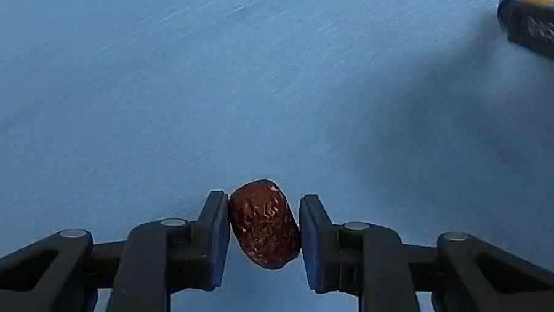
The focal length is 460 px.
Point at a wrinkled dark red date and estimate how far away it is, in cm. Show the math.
Pixel: (264, 227)
Endpoints: (237, 239), (291, 211)
Size in pixels = sqrt((291 - 237)**2 + (239 - 211)**2) = 61 px
True size ~ 1.9 cm
Depth = focal length * true size / size in pixels = 460 * 1.9 / 61 = 14.3 cm
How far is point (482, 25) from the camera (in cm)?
24.8
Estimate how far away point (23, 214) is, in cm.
20.1
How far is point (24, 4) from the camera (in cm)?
26.7
